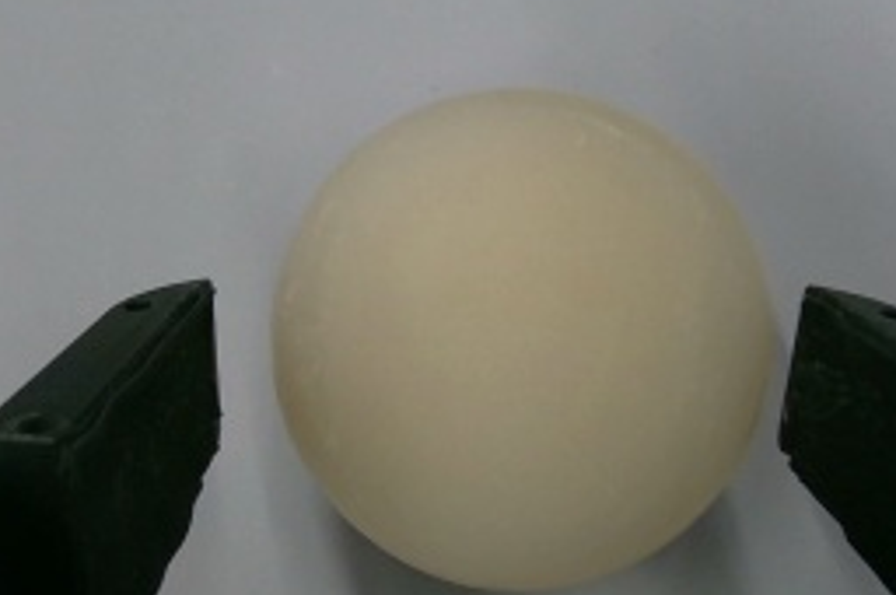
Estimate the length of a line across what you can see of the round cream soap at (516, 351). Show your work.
Real span ~ 6.8 cm
Endpoints: (442, 574), (598, 106)
Apparent span = sqrt((598 - 442)**2 + (574 - 106)**2) = 493 px
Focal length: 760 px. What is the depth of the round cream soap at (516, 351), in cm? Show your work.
Depth = focal length * real span / apparent span = 760 * 6.8 / 493 = 10.5 cm
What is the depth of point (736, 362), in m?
0.089
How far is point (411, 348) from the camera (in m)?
0.101
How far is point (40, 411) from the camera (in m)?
0.067
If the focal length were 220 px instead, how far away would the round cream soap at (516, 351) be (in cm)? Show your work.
Depth = focal length * real span / apparent span = 220 * 6.8 / 493 = 3.0 cm
